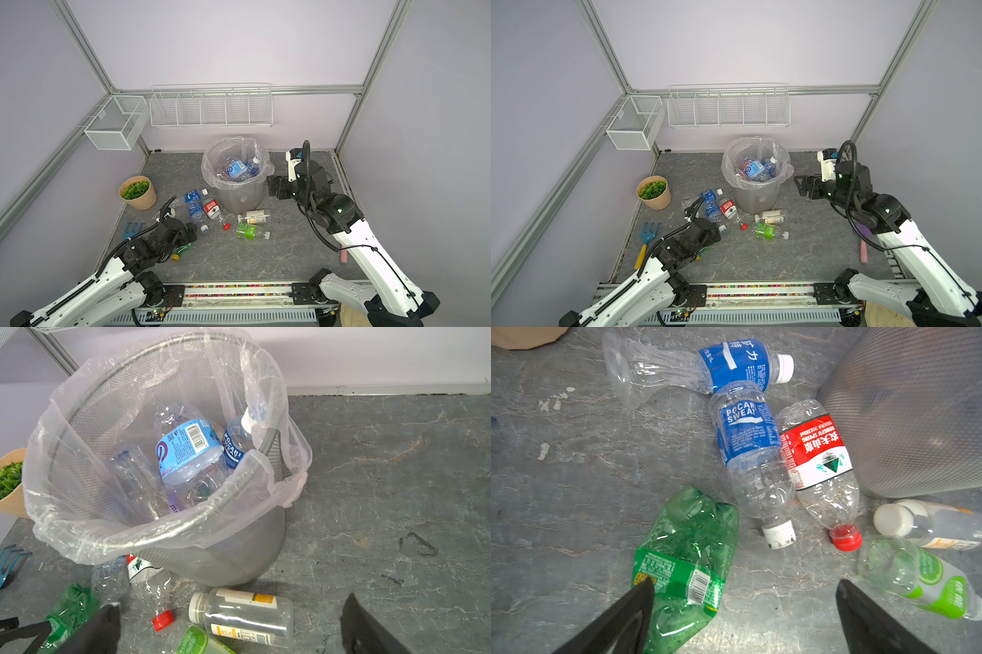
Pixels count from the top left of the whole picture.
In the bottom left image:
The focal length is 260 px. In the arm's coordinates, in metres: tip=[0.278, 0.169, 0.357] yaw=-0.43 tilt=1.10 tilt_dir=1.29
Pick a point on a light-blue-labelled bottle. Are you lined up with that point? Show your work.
Light-blue-labelled bottle: at (187, 447)
Spot straight below the gripper: (297, 652)
Gap right in the picture ≈ -0.090 m
Gap up in the picture ≈ 0.204 m
Picture right, in the arm's axes = (cos(yaw), sin(yaw)) = (cos(-0.43), sin(-0.43)) = (0.909, -0.417)
Picture up, in the arm's axes = (-sin(yaw), cos(yaw)) = (0.417, 0.909)
Move = gap right · picture right + gap up · picture up = -0.090 · (0.909, -0.417) + 0.204 · (0.417, 0.909) = (0.003, 0.223) m
Target = tip + move = (0.278, 0.169) + (0.003, 0.223) = (0.281, 0.392) m
Distance to move = √(0.003² + 0.223²) = 0.223 m
Lined up (within 0.02 m)? 0.223 ≥ 0.02, so no
